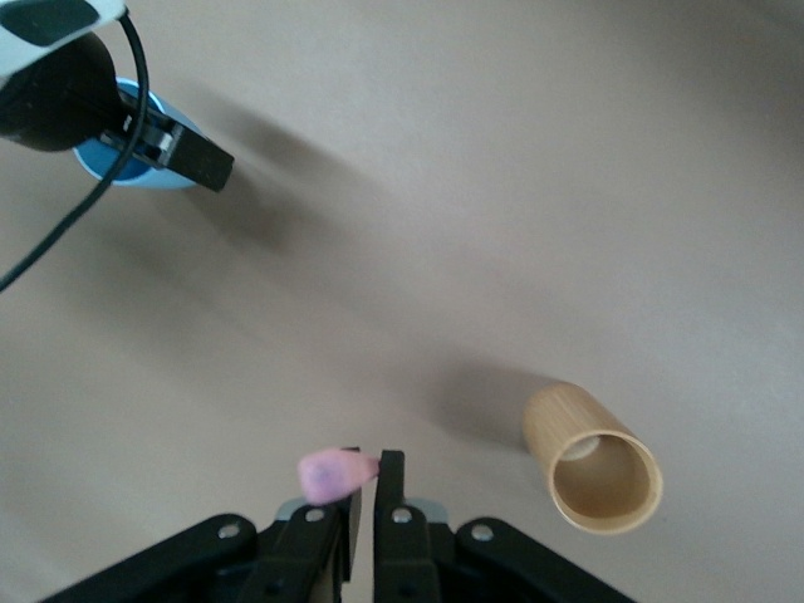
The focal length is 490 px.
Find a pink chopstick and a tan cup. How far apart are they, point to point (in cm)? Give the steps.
Pink chopstick: pixel (337, 474), depth ≈ 13.3 cm
Tan cup: pixel (597, 469), depth ≈ 43.7 cm
Difference in the image plane ≈ 21.8 cm
Depth difference = 43.7 - 13.3 = 30.4 cm
Total distance = √(difference in the image plane² + depth difference²) = √(21.8² + 30.4²) = 37.4 cm
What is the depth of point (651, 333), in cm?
46.3
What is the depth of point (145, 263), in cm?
48.6
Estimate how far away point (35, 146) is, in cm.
28.0
